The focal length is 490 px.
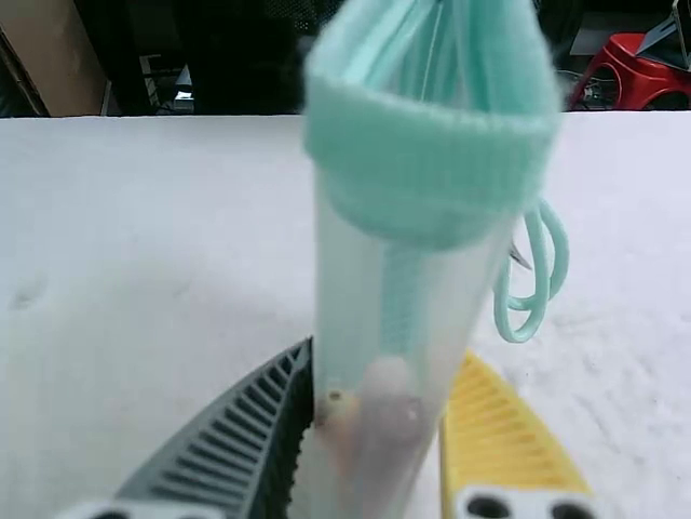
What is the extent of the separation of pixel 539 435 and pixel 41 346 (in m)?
0.265

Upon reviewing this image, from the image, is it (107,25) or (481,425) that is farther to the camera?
(107,25)

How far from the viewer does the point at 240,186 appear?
0.379 meters

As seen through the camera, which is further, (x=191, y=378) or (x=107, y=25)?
(x=107, y=25)

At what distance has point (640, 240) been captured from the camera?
369 millimetres

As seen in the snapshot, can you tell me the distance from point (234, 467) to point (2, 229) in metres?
0.324

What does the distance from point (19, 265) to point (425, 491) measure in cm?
27.3

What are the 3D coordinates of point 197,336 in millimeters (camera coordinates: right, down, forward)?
(-85, 43, 278)

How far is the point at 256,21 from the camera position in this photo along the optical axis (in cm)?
51.1

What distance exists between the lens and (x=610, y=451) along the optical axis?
0.814 ft

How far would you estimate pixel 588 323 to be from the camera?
30.7 cm

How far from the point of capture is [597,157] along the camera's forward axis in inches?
17.64

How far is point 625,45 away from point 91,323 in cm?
179.2

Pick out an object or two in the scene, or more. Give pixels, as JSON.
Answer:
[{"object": "cord", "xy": [540, 282]}, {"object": "pouch", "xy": [422, 141]}]

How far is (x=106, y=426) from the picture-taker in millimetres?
237

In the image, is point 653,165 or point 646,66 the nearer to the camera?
point 653,165

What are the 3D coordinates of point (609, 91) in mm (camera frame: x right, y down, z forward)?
(888, -570, 1648)

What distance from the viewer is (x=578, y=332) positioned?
0.302 m
